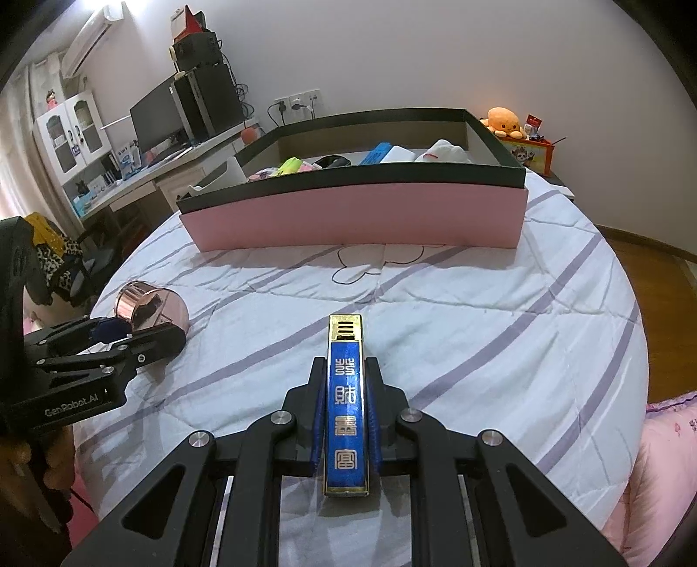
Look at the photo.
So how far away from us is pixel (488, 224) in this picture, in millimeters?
149

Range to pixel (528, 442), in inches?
3.0

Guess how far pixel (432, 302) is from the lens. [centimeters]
13.8

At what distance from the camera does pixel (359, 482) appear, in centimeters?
7.8

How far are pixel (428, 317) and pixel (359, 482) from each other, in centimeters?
8.6

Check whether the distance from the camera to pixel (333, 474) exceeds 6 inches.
No

